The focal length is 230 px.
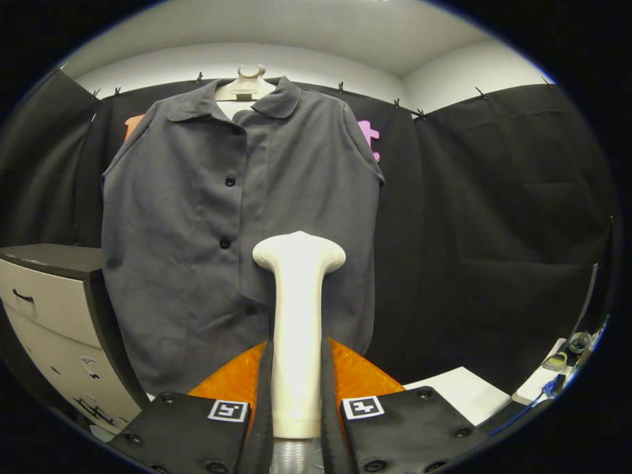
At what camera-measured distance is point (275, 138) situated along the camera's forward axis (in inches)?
12.63

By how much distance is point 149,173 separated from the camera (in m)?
0.266

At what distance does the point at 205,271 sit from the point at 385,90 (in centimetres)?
182.4

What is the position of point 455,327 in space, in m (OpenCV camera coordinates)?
(0.703, 0.488, 0.875)

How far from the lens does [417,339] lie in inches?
40.95

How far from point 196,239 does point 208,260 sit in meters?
0.038

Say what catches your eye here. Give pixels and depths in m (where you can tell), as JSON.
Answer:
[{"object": "white ceiling", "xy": [291, 40]}, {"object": "pale drawer cabinet", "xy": [54, 323]}, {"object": "hanging shirt", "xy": [179, 220], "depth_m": 0.278}, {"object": "steamer", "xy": [297, 323], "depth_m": 0.133}]

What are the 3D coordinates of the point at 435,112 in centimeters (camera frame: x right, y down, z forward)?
(74.6, -87.6, 102.8)

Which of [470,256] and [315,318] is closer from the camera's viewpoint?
[315,318]

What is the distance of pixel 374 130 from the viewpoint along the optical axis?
1.088 meters

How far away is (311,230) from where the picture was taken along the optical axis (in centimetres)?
32.1

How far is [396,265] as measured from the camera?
1094 mm

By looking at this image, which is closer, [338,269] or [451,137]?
[338,269]

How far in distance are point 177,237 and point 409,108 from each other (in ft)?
5.173

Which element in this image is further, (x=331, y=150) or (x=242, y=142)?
(x=331, y=150)

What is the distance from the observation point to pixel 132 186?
256 mm

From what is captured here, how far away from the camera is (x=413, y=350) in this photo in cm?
103.6

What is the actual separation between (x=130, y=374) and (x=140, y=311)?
0.195 metres
